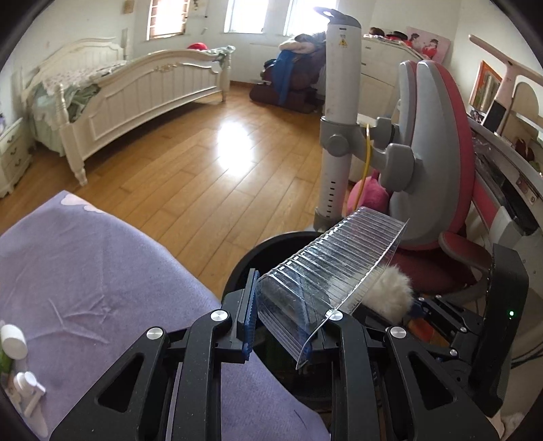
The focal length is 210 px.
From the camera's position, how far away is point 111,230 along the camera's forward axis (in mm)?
161

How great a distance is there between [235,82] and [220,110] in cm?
137.5

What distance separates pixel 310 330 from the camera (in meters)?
0.073

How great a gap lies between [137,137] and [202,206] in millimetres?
1072

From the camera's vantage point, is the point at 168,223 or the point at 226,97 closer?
the point at 168,223

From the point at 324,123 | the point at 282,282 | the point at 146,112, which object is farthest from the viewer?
the point at 146,112

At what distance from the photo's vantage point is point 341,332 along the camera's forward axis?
2.66 inches

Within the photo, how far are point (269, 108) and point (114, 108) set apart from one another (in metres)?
1.662

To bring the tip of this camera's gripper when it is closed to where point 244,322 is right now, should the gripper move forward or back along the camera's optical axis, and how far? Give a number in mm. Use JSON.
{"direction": "back", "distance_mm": 55}

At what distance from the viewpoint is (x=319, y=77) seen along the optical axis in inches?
87.34

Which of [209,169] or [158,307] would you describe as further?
[209,169]

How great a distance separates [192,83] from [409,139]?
194.1 centimetres

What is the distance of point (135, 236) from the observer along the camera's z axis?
165mm

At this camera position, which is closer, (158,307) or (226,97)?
(158,307)

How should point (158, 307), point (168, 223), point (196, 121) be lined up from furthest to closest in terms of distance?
1. point (196, 121)
2. point (168, 223)
3. point (158, 307)

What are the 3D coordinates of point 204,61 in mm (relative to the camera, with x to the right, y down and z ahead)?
(-655, -1596, 1483)

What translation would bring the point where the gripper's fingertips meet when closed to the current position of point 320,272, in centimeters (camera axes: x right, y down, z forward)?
(2.5, -1.1, -2.5)

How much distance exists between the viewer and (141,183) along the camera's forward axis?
1008 mm

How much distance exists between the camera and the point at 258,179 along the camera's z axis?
1162 millimetres

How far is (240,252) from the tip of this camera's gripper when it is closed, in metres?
0.712

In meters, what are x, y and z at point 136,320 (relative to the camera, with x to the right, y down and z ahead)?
(-0.098, 0.068, 0.117)

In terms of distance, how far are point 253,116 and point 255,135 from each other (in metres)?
0.457

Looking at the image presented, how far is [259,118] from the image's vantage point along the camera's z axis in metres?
1.832

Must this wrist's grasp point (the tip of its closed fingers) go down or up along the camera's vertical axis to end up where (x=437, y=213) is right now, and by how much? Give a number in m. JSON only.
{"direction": "up", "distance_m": 0.057}

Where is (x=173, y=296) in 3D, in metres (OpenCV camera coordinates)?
(-0.073, 0.052, 0.136)

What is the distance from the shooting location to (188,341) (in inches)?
2.38

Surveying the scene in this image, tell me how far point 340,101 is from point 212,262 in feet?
2.242
